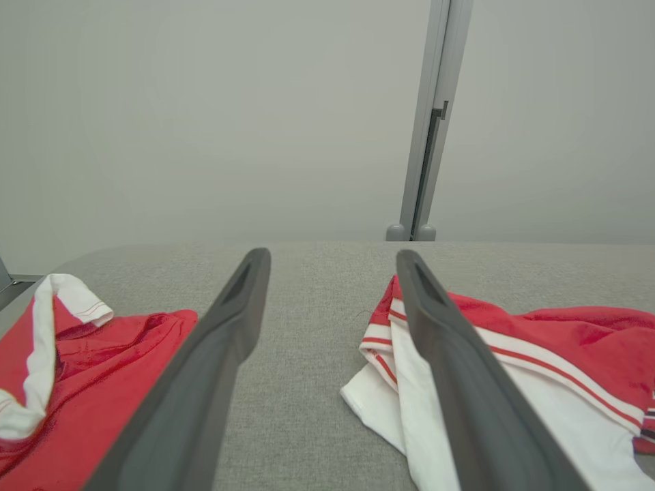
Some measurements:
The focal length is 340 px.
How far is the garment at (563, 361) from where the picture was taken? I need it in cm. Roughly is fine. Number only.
20

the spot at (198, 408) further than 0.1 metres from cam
no

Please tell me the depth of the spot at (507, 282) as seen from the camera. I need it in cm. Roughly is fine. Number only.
35

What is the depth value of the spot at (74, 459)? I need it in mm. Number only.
181

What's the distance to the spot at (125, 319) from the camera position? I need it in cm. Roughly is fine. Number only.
29

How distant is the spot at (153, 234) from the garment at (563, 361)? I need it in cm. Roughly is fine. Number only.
80

